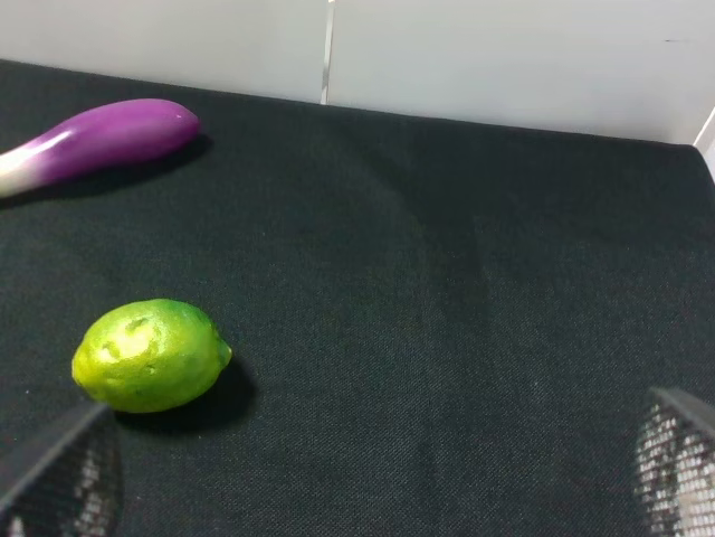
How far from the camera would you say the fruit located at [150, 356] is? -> 377 millimeters
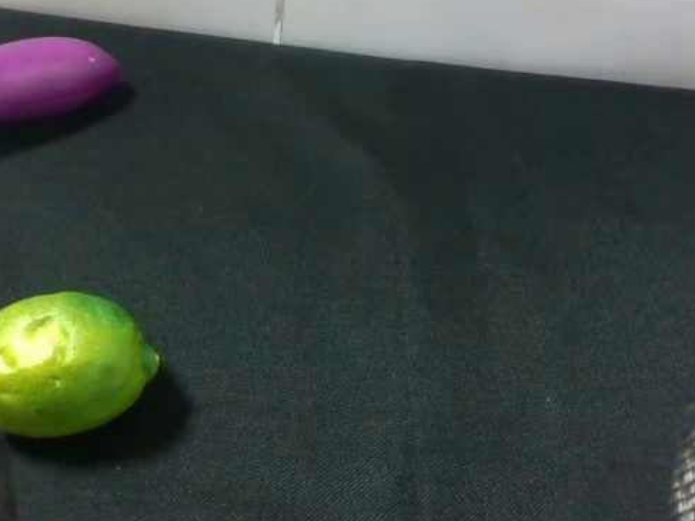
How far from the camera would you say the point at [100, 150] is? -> 550 millimeters
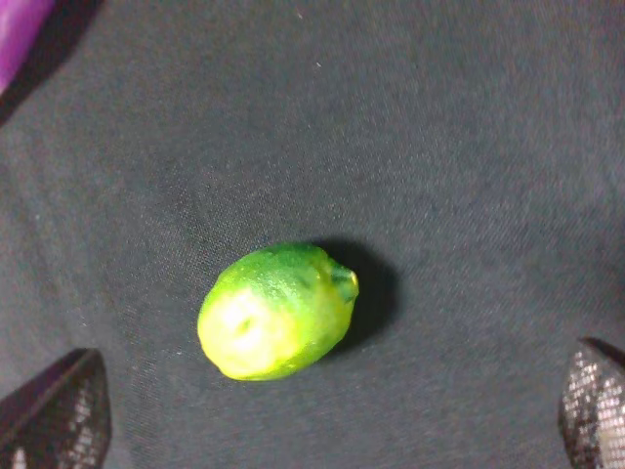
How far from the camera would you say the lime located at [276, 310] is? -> 271 millimeters
